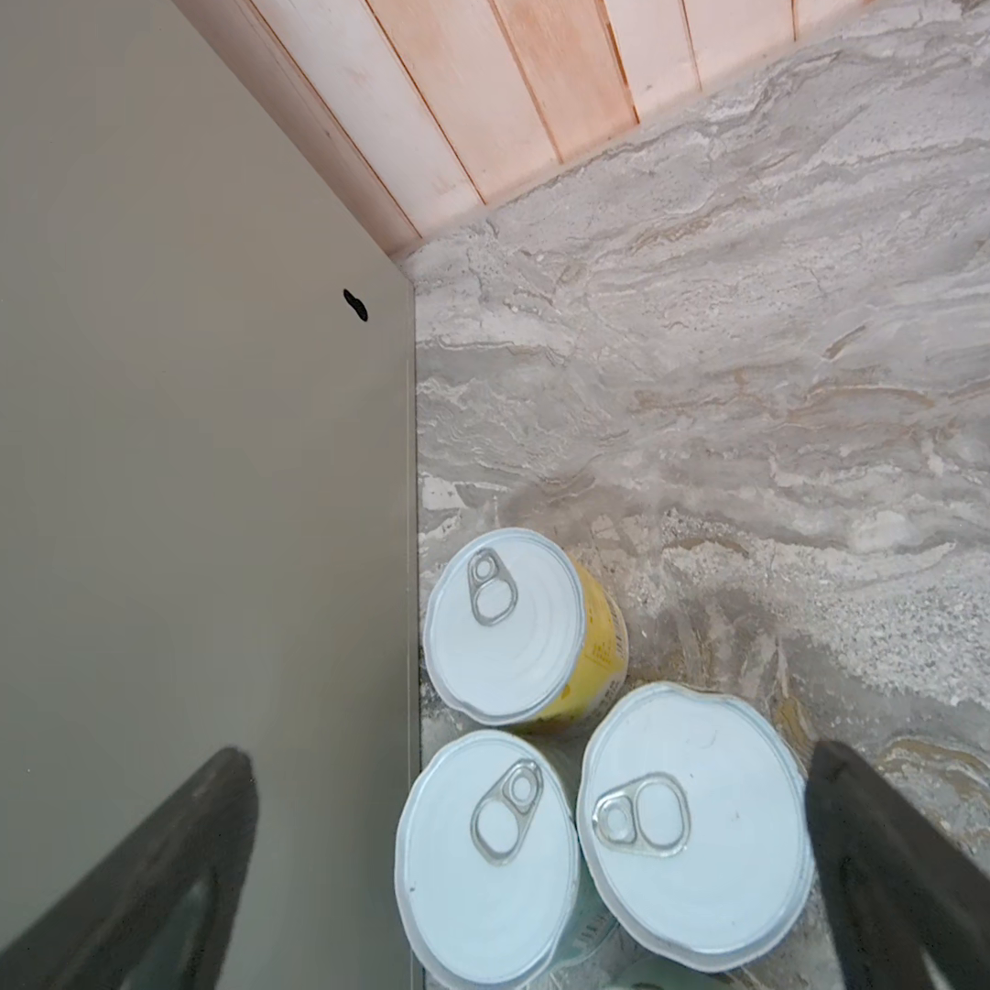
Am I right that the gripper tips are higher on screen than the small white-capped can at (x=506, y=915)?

Yes.

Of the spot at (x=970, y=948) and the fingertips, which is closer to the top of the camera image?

The fingertips are nearer the top of the camera image than the spot at (x=970, y=948).

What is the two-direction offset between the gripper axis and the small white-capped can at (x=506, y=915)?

Go 0.3 centimetres left and 14.4 centimetres down.

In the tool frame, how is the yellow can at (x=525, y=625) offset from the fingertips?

Go 0.4 centimetres right, 9.3 centimetres down and 13.0 centimetres forward.

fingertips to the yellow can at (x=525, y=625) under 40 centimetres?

yes

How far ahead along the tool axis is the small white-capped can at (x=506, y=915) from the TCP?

Estimated 5.5 centimetres.

